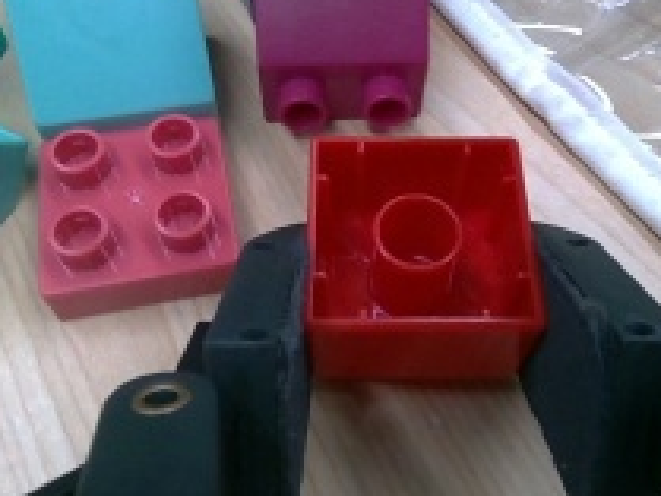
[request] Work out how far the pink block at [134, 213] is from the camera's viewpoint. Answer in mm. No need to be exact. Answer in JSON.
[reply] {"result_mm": 116}
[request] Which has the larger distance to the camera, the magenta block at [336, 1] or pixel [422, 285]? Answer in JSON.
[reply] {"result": "magenta block at [336, 1]"}
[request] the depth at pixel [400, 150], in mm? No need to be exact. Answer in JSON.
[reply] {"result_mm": 92}
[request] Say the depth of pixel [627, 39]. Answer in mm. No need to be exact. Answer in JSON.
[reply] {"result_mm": 149}
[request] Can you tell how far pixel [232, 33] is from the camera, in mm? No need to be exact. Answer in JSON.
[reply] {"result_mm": 151}
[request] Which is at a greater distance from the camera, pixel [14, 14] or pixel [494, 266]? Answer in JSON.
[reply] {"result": "pixel [14, 14]"}
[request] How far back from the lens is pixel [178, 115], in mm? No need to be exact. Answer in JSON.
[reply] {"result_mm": 121}
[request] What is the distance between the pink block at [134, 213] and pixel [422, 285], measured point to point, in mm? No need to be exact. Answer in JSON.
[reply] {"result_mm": 55}
